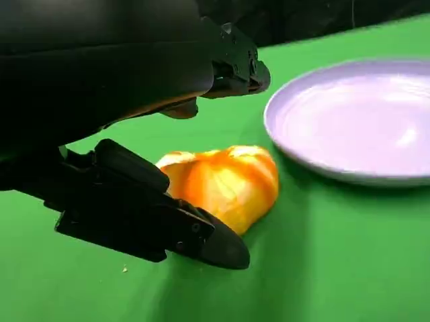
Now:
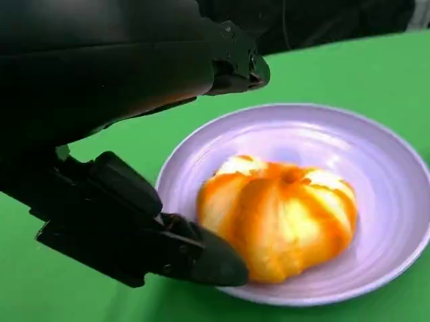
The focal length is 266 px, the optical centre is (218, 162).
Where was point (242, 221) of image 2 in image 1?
moved
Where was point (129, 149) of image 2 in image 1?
[223, 104]
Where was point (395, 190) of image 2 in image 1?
out of view
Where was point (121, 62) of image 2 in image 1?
on the gripper
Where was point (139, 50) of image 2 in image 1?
on the gripper
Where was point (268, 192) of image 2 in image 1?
moved
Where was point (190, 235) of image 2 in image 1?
on the gripper
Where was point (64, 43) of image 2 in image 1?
on the gripper
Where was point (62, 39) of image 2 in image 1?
on the gripper
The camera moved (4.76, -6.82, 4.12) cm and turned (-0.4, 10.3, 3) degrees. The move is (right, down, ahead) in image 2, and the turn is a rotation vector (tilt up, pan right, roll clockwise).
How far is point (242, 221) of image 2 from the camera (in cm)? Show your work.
In image 1: it moved, so can't triangulate
Estimated depth ~ 15.4 cm
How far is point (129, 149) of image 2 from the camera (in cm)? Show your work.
In image 1: (223, 104)
Lens distortion: small
Corrected for the turn = (223, 104) rotated by (0.4, -10.3, -3) degrees = (172, 102)
Parallax in y = 102 - 149 = -47 px
Pixels from centre = 102 - 162 = -60 px
Depth = (focal length * move down - pixels from centre * move ahead) / parallax = (266 * (-6.82) - (-60) * 4.12) / (-47) = (-1814.12 - (-247.2)) / (-47) = -1566.92 / (-47) = 33.3 cm
